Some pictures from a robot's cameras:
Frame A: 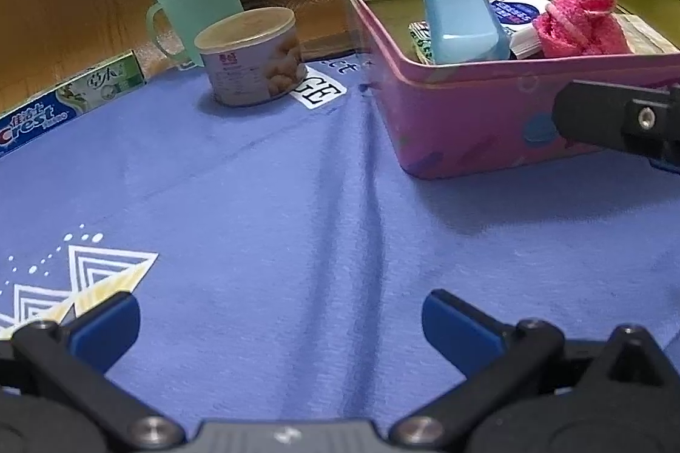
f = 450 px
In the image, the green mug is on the left.
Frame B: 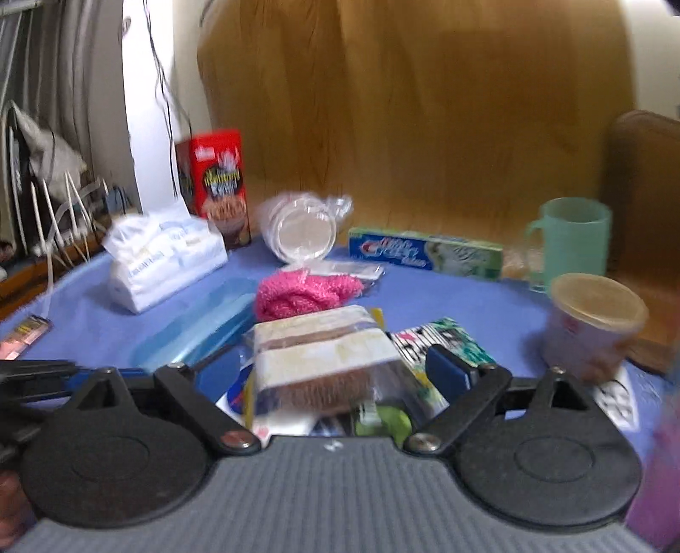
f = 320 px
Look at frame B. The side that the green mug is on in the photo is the right.
